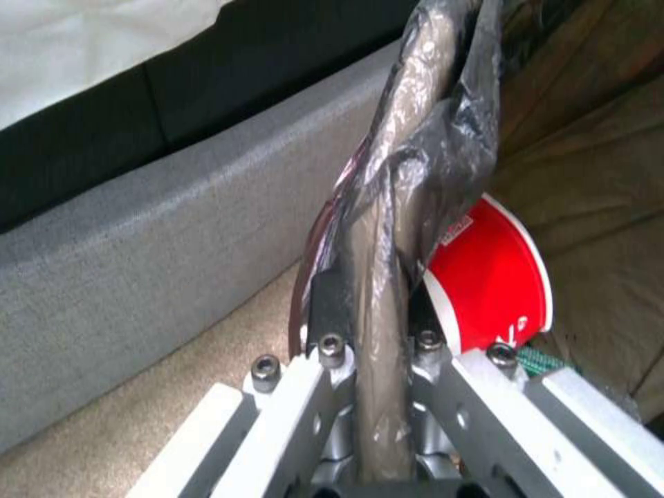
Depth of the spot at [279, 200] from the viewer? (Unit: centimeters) Approx. 40.7 centimeters.
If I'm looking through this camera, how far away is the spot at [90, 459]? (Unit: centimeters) Approx. 33.0 centimeters.
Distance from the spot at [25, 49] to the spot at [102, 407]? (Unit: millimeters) Approx. 272 millimeters.
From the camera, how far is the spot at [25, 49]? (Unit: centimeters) Approx. 20.0 centimeters.
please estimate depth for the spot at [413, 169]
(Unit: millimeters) Approx. 104 millimeters.
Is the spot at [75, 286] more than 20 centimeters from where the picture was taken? Yes.
